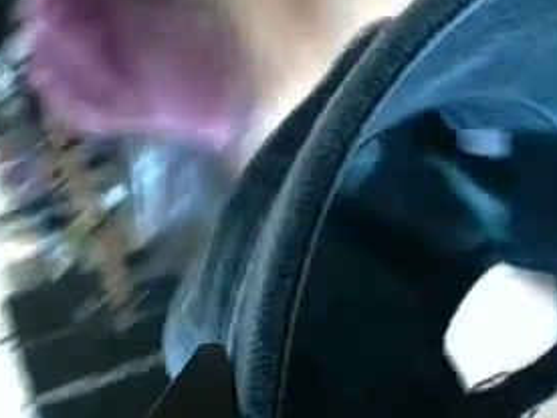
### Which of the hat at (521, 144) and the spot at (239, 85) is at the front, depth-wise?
The hat at (521, 144)

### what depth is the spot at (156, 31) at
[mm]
~575 mm

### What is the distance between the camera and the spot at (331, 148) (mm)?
~88 mm

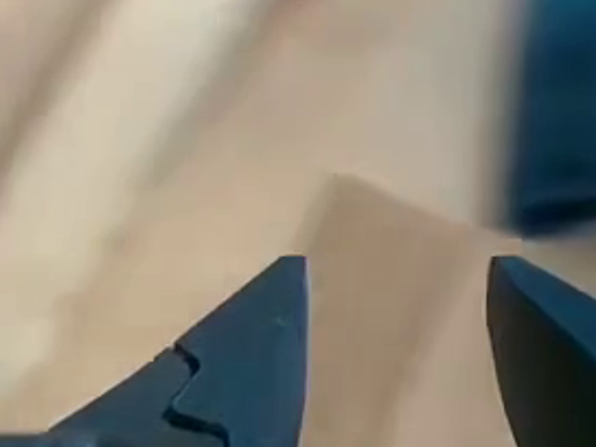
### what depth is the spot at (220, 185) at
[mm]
~193 mm

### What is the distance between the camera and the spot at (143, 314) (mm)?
~194 mm

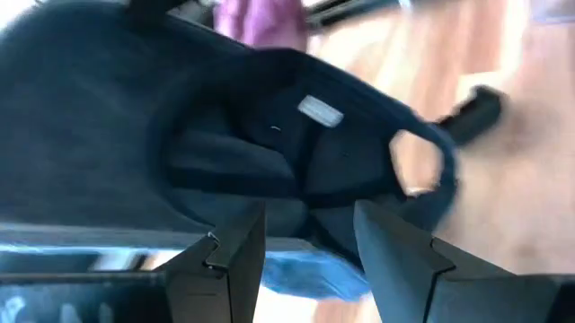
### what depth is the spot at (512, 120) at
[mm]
~281 mm

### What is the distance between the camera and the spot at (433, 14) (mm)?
~445 mm

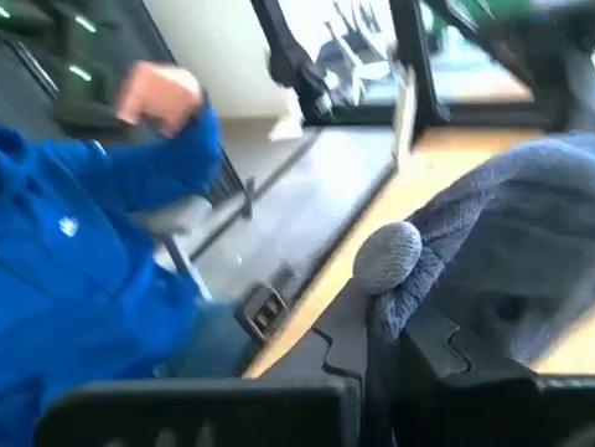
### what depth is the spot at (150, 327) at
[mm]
~717 mm

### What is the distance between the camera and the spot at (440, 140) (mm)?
~603 mm

